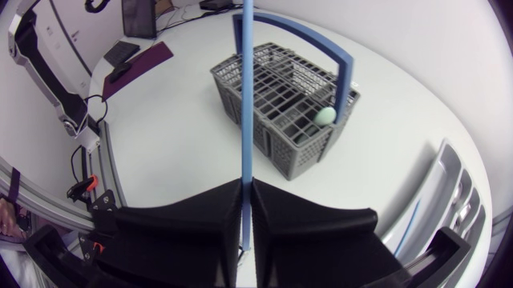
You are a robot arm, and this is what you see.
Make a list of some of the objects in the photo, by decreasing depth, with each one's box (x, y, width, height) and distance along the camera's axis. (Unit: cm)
- black monitor: [122, 0, 34, 38]; 76.7 cm
- black keyboard: [103, 41, 37, 26]; 76.2 cm
- dark red desk mat: [103, 42, 70, 59]; 64.8 cm
- black computer mouse: [109, 62, 22, 21]; 59.9 cm
- gray cutlery basket: [211, 42, 149, 138]; 25.3 cm

